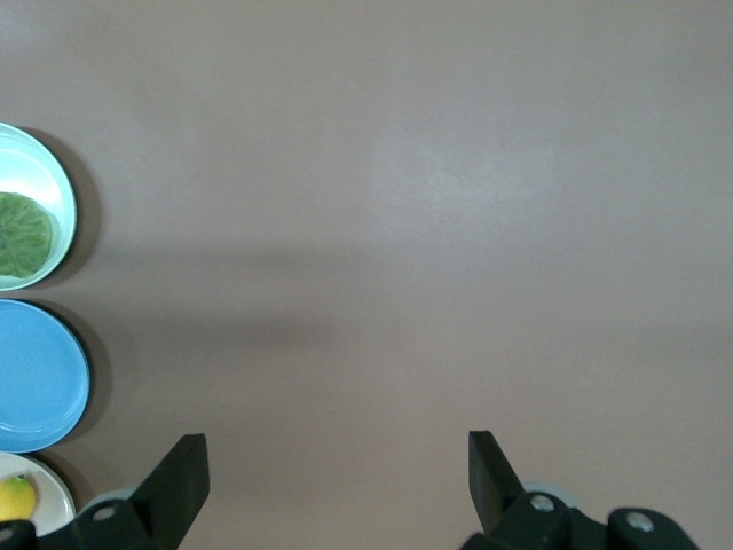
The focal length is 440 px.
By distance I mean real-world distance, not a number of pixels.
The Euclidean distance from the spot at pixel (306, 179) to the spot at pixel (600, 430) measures 49.4 centimeters.
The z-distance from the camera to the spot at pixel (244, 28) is 51.0 centimeters.
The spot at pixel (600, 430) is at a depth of 57.3 centimeters.
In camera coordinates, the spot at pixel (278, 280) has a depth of 55.0 centimeters.
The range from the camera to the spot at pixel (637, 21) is 50.3 centimeters.
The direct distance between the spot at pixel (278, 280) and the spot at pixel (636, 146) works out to 45.9 centimeters.
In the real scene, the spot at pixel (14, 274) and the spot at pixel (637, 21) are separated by 79.4 centimeters, point to point.
